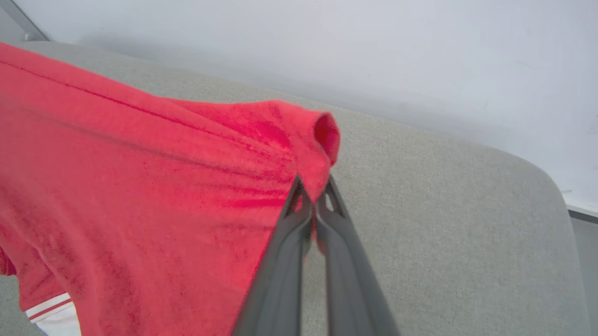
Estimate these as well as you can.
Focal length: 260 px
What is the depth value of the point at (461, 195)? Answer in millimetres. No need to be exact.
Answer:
347
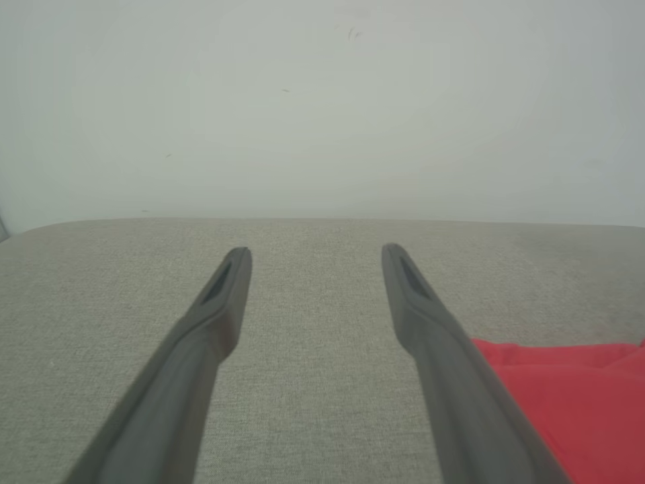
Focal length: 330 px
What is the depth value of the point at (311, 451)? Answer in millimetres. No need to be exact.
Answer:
209
